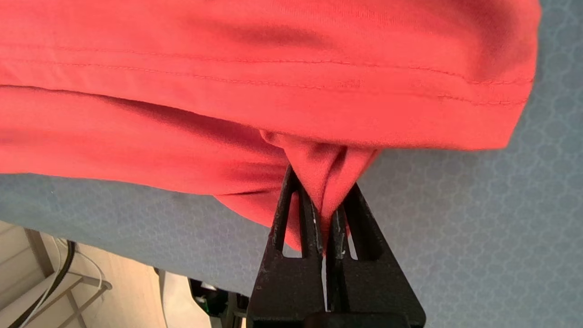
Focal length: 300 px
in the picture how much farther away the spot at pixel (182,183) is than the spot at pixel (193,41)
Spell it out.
three centimetres

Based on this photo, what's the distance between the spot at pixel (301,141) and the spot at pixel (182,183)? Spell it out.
seven centimetres

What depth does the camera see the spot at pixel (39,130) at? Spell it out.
fifteen centimetres

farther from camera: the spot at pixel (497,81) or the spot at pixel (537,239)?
the spot at pixel (537,239)

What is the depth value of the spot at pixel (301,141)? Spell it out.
eleven centimetres

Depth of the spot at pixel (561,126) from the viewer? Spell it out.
eleven centimetres

